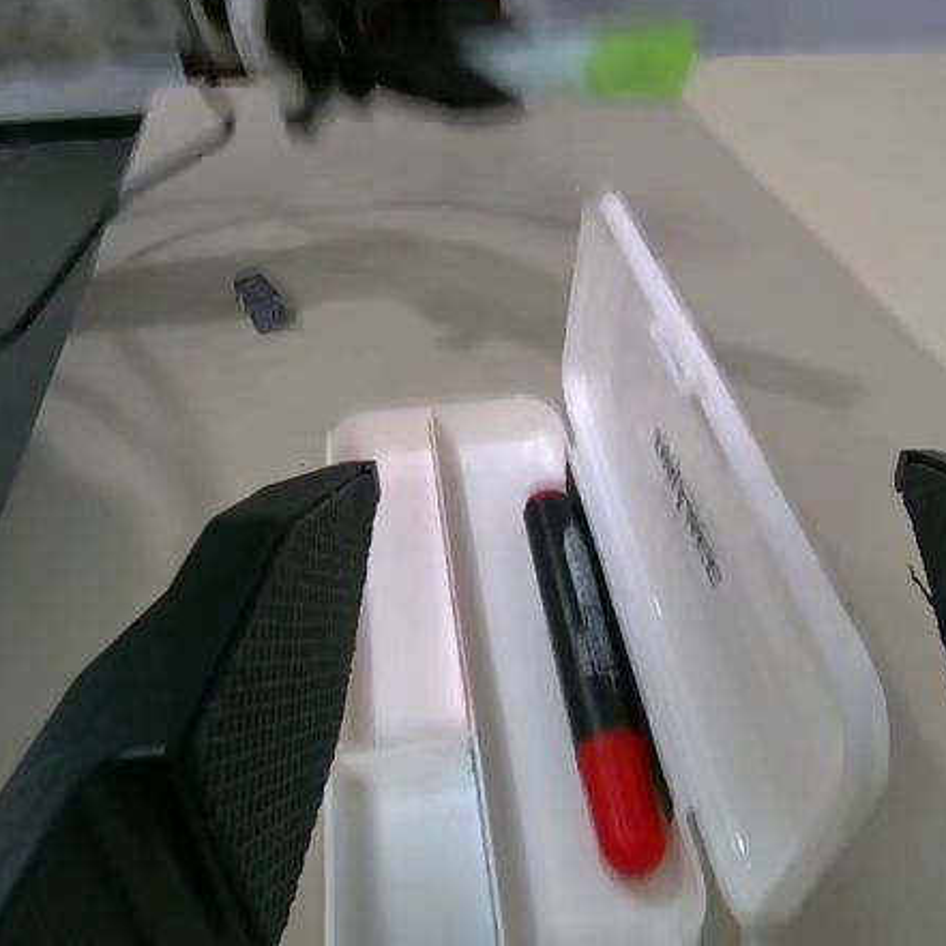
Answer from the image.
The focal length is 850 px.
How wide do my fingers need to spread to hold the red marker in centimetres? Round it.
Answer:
2 cm.
